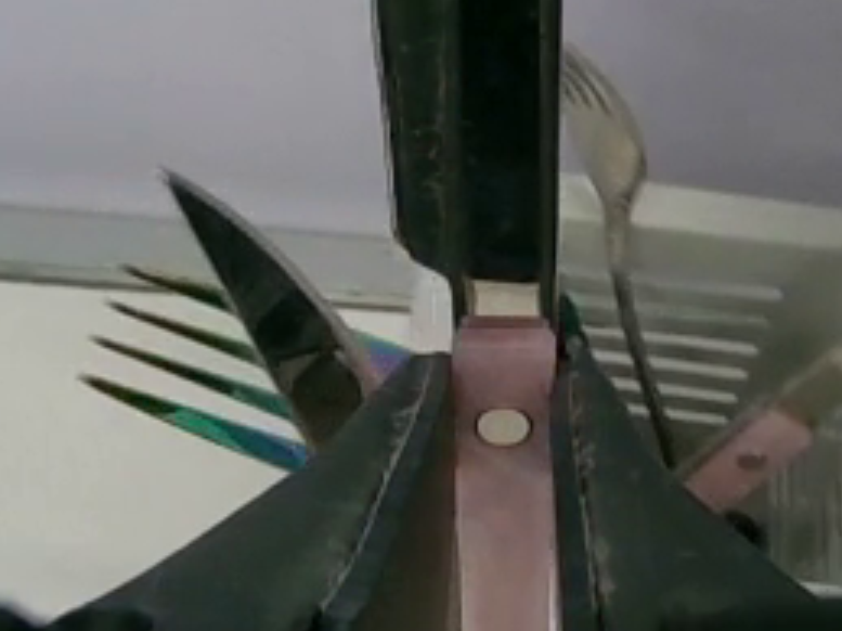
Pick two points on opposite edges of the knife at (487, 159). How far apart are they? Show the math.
Actual span ≈ 1.6 cm
Endpoints: (389, 158), (555, 161)
Span in the image = √((555 − 389)² + (161 − 158)²) = 166 px
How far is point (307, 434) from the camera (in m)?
0.176
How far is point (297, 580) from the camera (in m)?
0.083
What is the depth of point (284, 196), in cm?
40.6
